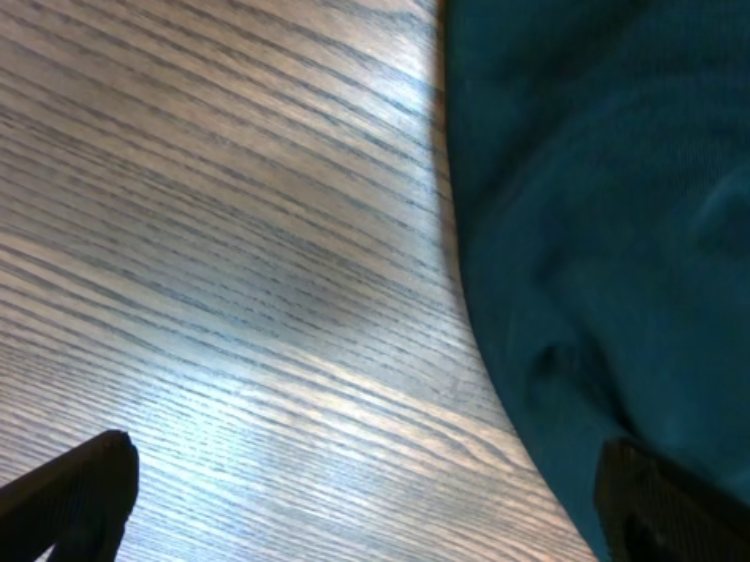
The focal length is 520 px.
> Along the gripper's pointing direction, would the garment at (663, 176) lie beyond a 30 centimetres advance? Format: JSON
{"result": false}
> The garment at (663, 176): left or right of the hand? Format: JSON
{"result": "right"}
